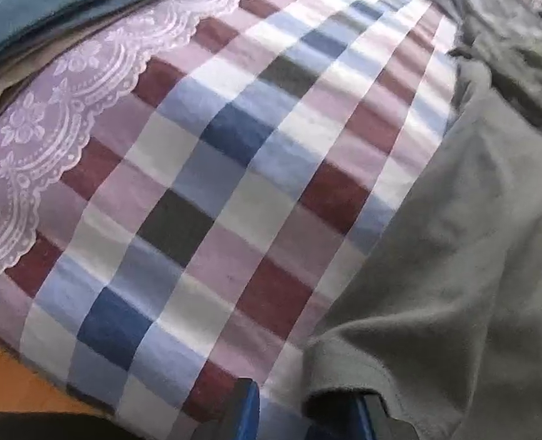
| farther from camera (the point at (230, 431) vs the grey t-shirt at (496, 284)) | the grey t-shirt at (496, 284) |
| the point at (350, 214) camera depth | 16 cm |
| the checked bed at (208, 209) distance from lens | 16 cm |
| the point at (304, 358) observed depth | 14 cm |
